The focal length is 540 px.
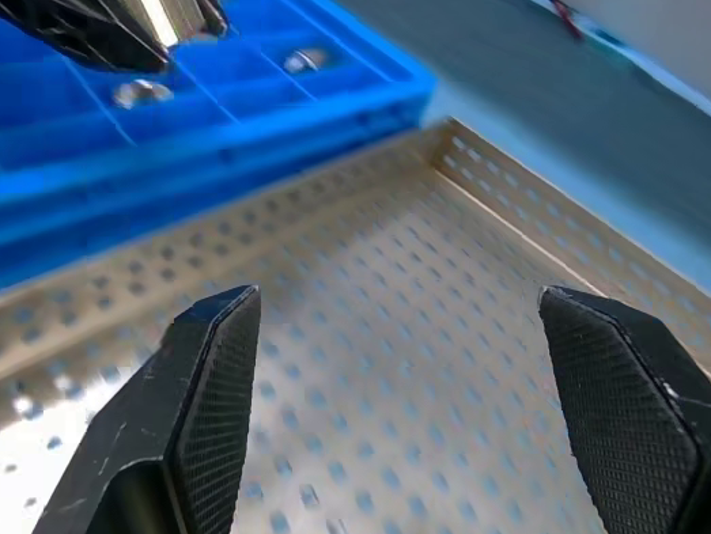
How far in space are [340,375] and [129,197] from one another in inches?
4.64

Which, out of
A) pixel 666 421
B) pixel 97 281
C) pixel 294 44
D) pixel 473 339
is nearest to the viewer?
pixel 666 421

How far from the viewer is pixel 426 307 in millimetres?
278

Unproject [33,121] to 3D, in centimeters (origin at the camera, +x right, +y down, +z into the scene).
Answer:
(-16.6, -7.5, 26.9)

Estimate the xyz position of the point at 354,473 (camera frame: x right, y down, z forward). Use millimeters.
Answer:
(0, 81, 210)

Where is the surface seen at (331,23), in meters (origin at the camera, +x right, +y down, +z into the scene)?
(-0.017, -0.171, 0.371)

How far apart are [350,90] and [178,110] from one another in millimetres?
124

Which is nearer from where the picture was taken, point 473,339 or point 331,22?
point 473,339

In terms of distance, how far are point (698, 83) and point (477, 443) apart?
0.500 m

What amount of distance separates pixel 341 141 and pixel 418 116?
0.069 metres

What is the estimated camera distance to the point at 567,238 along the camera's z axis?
12.87 inches

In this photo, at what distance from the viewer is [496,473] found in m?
0.226

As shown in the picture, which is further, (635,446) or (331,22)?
(331,22)

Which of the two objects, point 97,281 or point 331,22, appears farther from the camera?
point 331,22

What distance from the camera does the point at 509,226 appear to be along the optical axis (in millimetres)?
342

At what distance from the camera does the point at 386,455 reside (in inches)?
8.58

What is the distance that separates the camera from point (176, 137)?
22.9 centimetres

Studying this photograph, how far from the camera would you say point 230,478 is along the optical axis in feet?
0.257

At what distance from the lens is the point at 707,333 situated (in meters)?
0.295

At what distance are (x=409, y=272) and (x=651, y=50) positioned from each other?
1.491ft

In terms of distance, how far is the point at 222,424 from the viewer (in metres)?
0.075

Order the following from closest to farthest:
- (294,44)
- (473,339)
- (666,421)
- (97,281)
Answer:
(666,421), (97,281), (473,339), (294,44)
